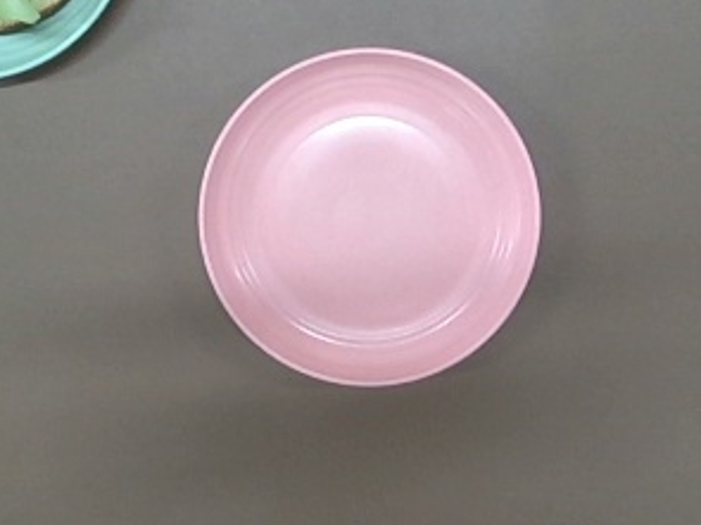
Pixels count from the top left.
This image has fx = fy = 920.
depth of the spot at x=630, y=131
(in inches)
Maybe 21.6 in.
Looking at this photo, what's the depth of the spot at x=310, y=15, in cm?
Depth: 53.8 cm.
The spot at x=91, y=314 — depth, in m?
Maybe 0.568 m.
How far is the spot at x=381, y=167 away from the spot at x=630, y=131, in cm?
Roughly 15.0 cm.
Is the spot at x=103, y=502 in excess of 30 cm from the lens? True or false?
true
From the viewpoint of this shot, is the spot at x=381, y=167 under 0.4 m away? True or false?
false
